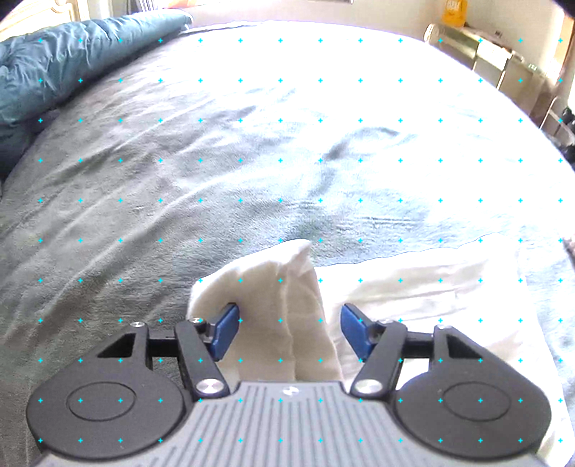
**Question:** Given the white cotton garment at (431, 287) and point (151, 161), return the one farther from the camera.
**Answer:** point (151, 161)

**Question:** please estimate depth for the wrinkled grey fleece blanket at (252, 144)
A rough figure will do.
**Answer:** 34cm

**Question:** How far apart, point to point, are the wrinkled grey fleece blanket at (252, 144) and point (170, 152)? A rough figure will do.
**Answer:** 12cm

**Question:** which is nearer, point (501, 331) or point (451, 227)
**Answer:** point (501, 331)

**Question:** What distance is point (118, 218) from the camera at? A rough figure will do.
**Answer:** 27cm

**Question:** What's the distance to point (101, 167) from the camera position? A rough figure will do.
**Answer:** 33cm

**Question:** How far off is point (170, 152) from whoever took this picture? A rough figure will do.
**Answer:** 34cm

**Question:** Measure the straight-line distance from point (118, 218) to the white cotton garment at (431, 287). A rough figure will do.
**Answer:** 33cm

